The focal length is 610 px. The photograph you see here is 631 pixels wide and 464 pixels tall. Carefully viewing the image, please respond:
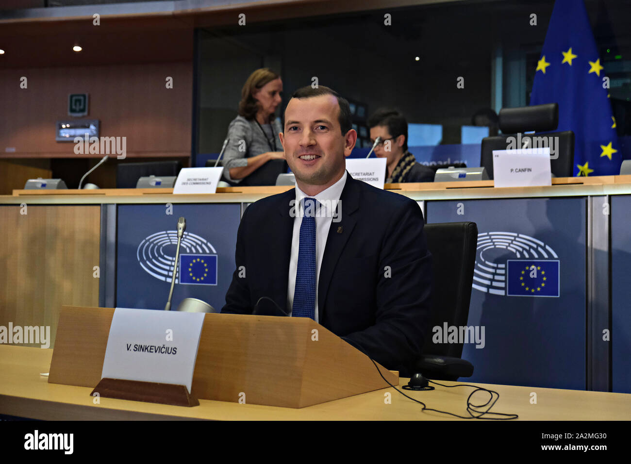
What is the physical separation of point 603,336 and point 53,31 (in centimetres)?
561

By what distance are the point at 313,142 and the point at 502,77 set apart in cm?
404

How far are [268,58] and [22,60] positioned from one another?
124 inches

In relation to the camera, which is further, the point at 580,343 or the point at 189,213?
the point at 189,213

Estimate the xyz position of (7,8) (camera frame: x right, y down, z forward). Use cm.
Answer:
(-297, -215, 588)

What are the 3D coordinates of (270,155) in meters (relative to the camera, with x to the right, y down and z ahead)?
(-0.26, -0.45, 3.58)

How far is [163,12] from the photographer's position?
5469 mm

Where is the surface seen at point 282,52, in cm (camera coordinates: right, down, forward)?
(-31, -173, 587)

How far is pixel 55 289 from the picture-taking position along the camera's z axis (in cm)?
338

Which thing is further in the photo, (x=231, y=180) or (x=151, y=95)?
(x=151, y=95)

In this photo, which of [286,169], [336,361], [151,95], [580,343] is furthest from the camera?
[151,95]

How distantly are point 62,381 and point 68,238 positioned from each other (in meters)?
2.57

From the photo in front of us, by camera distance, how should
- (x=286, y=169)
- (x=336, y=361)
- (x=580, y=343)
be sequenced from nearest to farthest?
(x=336, y=361) → (x=580, y=343) → (x=286, y=169)

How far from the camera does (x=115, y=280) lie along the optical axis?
329 cm

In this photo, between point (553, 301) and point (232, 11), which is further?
point (232, 11)

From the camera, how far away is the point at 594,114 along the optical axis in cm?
444

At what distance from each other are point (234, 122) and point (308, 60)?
228 cm

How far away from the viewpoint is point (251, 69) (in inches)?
237

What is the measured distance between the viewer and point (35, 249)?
11.3 feet

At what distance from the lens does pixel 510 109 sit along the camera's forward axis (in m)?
3.33

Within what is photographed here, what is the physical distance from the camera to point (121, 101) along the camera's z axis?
7.24 m

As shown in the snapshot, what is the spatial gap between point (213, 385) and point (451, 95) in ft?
15.9

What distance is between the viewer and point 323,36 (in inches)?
225
